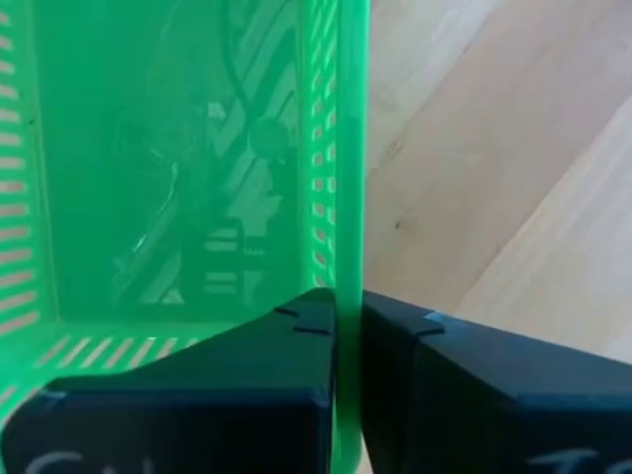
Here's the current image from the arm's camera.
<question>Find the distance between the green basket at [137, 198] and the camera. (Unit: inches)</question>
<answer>5.2 in.</answer>
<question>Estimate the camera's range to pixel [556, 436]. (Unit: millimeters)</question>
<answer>36 mm.</answer>
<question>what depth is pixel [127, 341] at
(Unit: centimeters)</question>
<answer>13.2 cm.</answer>
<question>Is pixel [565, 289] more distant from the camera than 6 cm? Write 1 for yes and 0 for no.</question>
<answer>1</answer>
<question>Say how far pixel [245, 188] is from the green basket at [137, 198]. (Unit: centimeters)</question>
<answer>3.4 cm.</answer>
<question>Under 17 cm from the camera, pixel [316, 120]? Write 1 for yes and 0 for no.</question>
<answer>1</answer>
